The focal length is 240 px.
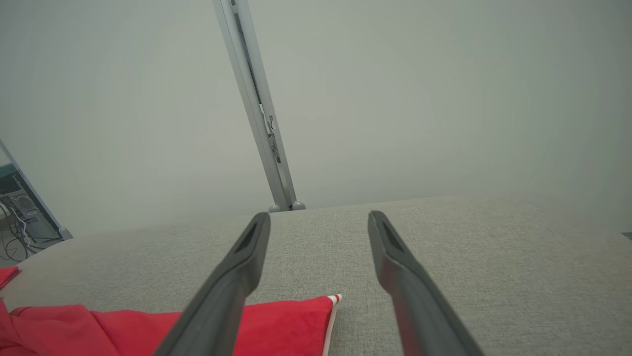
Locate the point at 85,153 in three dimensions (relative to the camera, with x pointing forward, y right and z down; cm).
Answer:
(77.7, -75.7, -14.3)

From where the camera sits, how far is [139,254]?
39.2cm

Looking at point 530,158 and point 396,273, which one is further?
point 530,158

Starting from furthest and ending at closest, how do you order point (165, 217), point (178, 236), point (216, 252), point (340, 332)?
1. point (165, 217)
2. point (178, 236)
3. point (216, 252)
4. point (340, 332)

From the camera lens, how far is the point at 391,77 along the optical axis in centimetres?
55.5

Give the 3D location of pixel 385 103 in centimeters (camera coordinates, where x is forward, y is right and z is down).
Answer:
(58.3, 16.9, -22.5)

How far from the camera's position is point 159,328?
0.23 m

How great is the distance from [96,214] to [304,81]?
92.9 cm

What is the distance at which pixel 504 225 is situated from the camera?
30.5cm

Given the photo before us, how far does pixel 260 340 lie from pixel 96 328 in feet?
0.54

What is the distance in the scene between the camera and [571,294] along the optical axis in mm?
204

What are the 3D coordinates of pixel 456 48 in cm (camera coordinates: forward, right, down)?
(50.6, 30.1, -31.6)

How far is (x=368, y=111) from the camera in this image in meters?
0.60

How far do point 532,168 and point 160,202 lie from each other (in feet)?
3.60

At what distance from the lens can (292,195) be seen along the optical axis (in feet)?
2.47

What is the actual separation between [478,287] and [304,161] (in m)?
0.53

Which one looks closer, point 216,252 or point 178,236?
point 216,252

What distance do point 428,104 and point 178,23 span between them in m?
0.62

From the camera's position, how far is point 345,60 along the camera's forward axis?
0.56 m

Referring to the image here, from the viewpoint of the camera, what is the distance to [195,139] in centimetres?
70.0

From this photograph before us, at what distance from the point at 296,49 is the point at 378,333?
59.3 cm

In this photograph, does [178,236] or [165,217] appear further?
[165,217]

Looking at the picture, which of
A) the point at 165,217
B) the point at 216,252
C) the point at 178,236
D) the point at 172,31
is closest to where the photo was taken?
the point at 216,252
